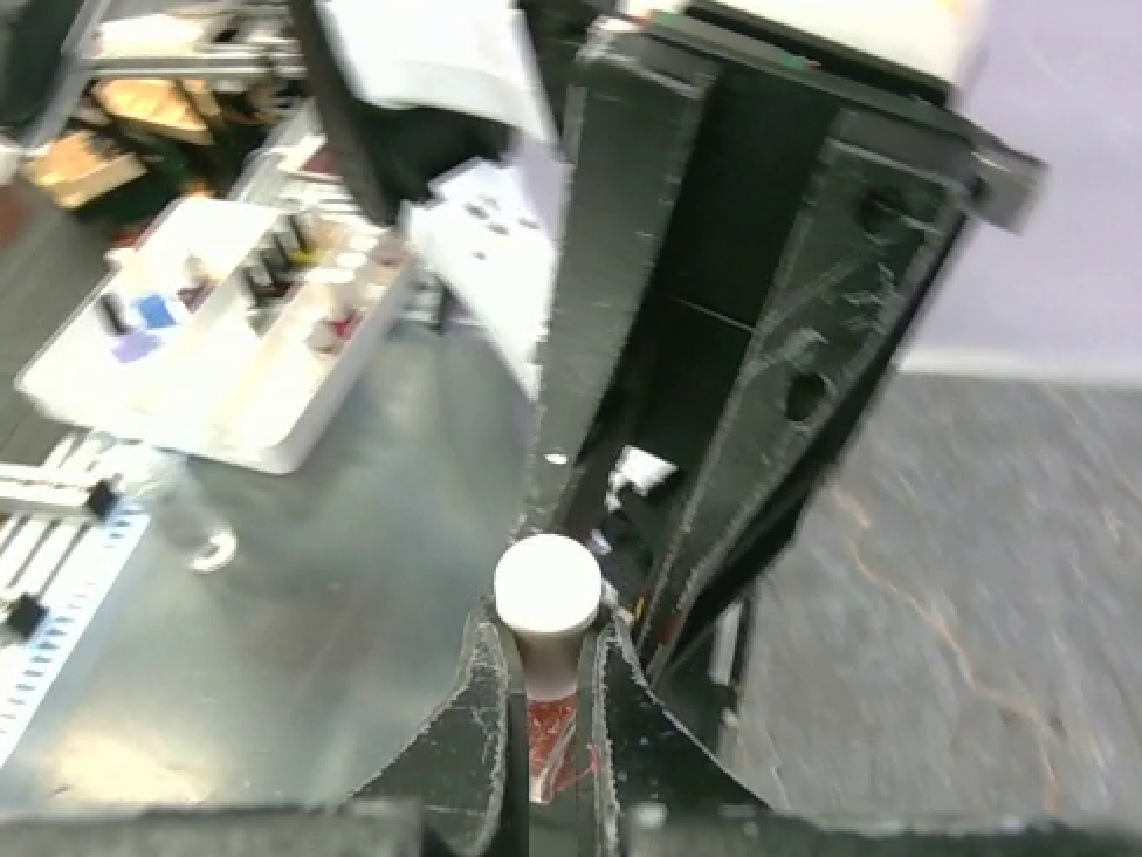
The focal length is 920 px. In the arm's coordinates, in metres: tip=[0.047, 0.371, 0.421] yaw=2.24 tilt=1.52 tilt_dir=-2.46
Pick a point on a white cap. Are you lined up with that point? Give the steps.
White cap: at (548, 586)
Where the gripper would land, going straight down: (562, 640)
Gap right in the picture ≈ 0.000 m
Gap up in the picture ≈ -0.004 m
Picture right, in the arm's axes = (cos(yaw), sin(yaw)) = (cos(2.24), sin(2.24)) = (-0.620, 0.784)
Picture up, in the arm's axes = (-sin(yaw), cos(yaw)) = (-0.784, -0.620)
Move = gap right × picture right + gap up × picture up = 0.000 × (-0.620, 0.784) + (-0.004) × (-0.784, -0.620) = (0.003, 0.002) m
Goal = tip + move = (0.047, 0.371) + (0.003, 0.002) = (0.050, 0.373) m
Distance to move = √(0.003² + 0.002²) = 0.004 m
Lined up (within 0.02 m)? 0.004 < 0.02, so yes
